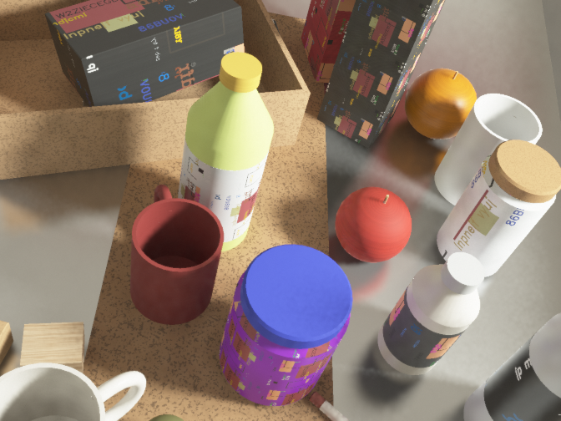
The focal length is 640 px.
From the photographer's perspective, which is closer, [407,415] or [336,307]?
[336,307]

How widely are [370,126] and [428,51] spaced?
0.769 ft

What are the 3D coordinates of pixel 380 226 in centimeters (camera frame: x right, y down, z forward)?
(9.0, 1.5, 57.2)

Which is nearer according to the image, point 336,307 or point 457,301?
point 336,307

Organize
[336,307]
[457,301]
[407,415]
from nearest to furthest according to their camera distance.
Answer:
[336,307]
[457,301]
[407,415]

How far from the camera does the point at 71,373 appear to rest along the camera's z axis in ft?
1.35

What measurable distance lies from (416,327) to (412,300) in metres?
0.02

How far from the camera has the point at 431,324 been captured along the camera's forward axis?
0.49 metres

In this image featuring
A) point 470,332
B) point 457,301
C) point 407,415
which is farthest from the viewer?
point 470,332

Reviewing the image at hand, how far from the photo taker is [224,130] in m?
0.48

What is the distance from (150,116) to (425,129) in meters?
0.31

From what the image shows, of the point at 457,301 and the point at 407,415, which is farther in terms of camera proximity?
the point at 407,415

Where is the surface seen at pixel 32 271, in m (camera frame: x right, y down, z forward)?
(-0.207, 0.051, 0.546)

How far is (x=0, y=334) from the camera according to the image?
47.6 centimetres

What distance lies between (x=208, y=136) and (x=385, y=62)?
0.24 metres

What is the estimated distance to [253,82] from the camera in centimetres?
46.5

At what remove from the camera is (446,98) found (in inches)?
27.43

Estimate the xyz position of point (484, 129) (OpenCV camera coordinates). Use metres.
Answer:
(0.200, -0.079, 0.618)

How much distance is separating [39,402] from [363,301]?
0.939ft

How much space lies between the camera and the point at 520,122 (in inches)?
26.14

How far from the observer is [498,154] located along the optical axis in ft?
1.81

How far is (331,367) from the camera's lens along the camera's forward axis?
0.54 meters

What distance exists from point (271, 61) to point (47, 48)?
24.6 centimetres
